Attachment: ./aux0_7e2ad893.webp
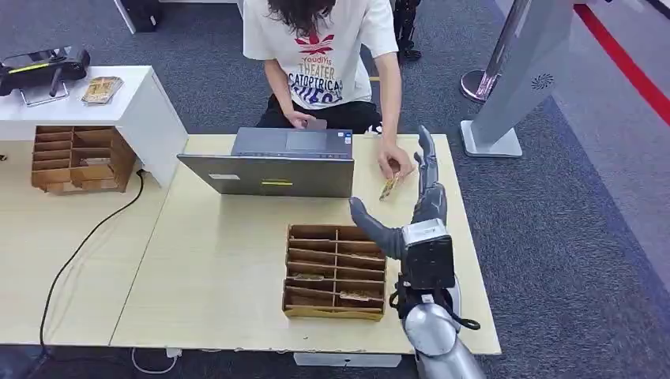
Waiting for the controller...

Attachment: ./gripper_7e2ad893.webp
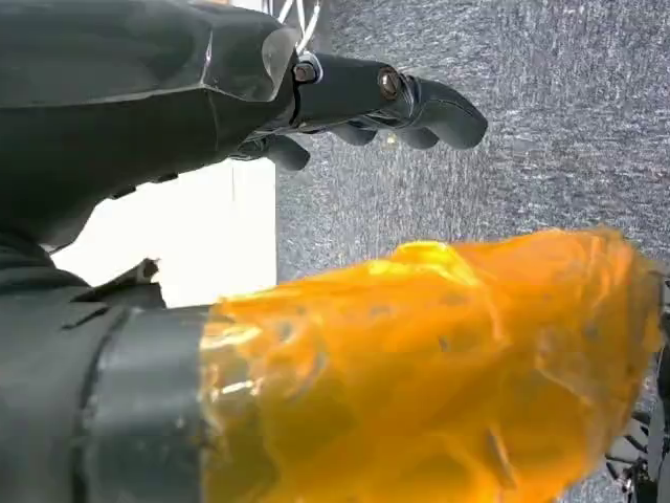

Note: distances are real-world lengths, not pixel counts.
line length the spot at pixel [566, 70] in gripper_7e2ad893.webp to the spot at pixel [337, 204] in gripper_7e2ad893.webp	0.459 meters
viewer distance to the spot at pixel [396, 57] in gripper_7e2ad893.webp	0.611 meters
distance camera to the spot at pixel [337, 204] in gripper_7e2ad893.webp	0.819 meters
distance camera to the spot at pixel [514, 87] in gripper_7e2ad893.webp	0.477 meters
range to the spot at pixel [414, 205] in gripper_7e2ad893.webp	0.650 meters
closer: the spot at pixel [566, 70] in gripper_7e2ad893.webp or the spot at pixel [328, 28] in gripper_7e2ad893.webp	the spot at pixel [566, 70] in gripper_7e2ad893.webp
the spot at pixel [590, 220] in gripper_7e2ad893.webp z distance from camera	0.438 meters
